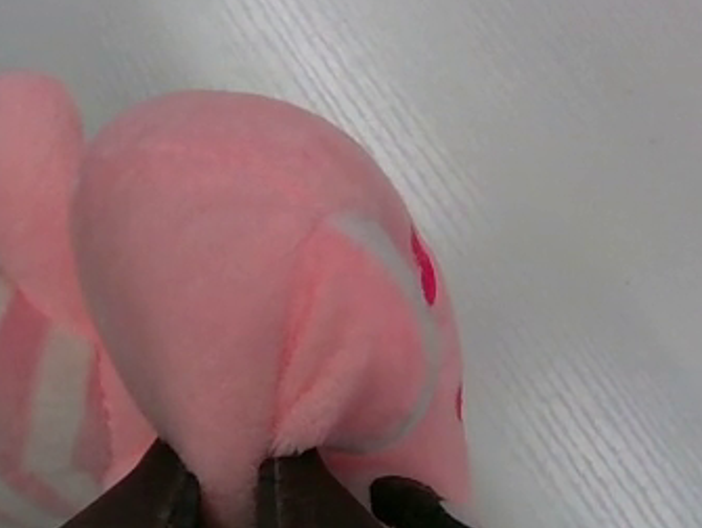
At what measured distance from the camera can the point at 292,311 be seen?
11.8cm

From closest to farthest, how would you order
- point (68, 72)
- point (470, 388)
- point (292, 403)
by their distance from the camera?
point (292, 403) < point (470, 388) < point (68, 72)

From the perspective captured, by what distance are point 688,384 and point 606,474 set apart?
1.69 inches

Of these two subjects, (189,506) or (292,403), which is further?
(292,403)

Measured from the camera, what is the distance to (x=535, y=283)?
31.2 centimetres

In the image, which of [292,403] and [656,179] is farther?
[656,179]

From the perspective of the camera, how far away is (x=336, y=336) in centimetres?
11.8

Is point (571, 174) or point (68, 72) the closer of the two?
point (571, 174)

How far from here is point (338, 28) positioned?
331 millimetres

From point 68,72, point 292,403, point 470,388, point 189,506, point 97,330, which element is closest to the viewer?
point 189,506

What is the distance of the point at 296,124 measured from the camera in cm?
13.5

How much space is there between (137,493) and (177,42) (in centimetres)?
27.3

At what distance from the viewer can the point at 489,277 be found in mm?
314

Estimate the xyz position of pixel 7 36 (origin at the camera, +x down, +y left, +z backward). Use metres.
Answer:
(-0.097, 0.146, -0.344)

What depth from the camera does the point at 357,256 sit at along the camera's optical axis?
121 mm

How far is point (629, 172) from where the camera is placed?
314mm

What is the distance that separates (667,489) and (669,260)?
81mm

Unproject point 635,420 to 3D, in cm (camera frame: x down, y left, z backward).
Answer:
(5.6, -10.1, -30.3)

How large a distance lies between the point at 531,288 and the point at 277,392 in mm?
211

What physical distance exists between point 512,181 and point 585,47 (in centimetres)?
5.7

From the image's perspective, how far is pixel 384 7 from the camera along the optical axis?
331 mm

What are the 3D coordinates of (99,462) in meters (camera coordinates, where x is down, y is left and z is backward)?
(0.038, 0.048, -0.154)
